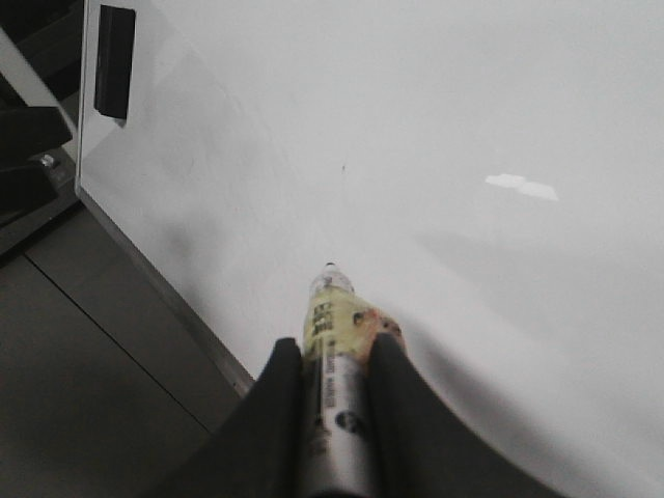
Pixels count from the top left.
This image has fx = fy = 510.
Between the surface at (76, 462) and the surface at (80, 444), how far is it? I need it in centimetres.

3.9 cm

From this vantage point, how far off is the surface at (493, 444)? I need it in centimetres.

21.3 cm

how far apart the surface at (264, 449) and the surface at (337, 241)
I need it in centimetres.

22.4 cm

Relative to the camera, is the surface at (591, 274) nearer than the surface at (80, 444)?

Yep

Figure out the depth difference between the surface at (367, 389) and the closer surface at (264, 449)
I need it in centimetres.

2.8 cm

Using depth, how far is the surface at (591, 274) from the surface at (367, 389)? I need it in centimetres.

11.7 cm

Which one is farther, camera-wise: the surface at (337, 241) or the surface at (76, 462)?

The surface at (76, 462)

